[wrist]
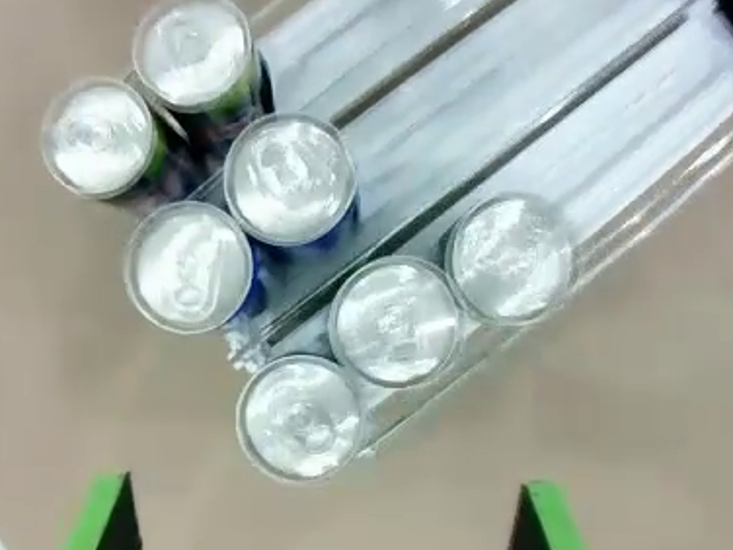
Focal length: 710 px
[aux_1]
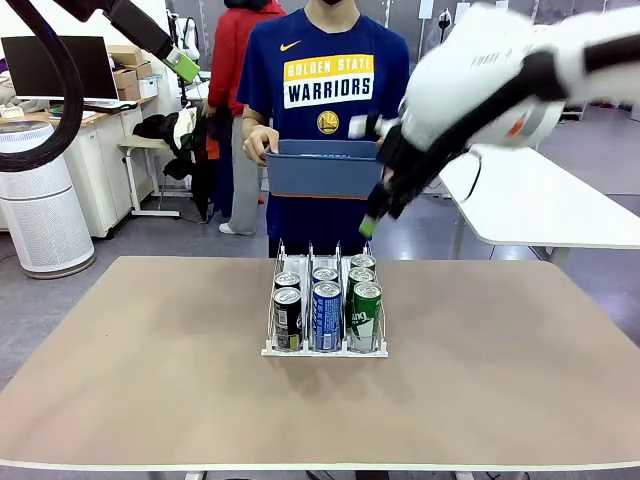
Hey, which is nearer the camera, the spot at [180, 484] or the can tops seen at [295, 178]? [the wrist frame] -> the can tops seen at [295, 178]
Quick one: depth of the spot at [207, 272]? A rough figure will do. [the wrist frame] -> around 27 cm
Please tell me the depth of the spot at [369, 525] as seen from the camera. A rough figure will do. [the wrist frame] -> around 41 cm
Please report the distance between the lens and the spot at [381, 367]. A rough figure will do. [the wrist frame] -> around 27 cm
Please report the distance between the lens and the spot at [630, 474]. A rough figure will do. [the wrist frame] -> around 41 cm
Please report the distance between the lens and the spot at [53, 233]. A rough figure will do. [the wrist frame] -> around 41 cm
